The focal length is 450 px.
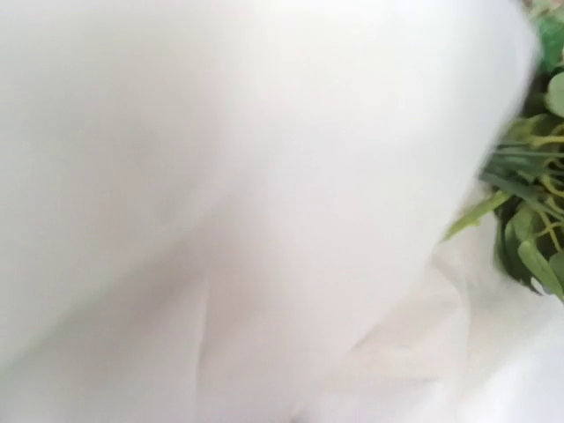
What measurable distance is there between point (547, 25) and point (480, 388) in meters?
0.226

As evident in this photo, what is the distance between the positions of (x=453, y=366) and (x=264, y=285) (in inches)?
4.70

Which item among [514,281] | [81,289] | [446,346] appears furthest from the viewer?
[514,281]

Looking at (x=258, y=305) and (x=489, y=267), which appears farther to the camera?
(x=489, y=267)

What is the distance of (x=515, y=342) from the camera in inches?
11.04

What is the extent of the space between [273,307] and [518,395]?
0.781ft

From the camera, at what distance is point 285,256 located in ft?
0.559

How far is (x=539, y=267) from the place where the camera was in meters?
0.230

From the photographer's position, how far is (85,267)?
141 mm

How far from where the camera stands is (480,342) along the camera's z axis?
0.240 m

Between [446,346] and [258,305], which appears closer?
[258,305]

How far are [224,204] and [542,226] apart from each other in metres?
0.182

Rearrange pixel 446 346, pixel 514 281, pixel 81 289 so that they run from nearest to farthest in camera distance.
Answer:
pixel 81 289 → pixel 446 346 → pixel 514 281

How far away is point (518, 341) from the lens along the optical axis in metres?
0.286

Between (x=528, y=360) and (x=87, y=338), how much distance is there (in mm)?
308

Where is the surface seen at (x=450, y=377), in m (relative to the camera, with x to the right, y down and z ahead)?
(0.089, 0.085, 0.214)

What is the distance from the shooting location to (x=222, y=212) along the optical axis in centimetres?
16.3

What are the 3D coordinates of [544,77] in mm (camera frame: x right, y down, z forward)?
(167, -84, 251)

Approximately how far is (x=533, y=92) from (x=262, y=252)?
0.208 m

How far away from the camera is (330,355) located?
176 mm

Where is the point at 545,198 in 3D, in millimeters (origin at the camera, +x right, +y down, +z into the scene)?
(148, -7, 226)

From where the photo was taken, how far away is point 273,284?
168mm

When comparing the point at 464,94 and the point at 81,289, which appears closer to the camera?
the point at 81,289
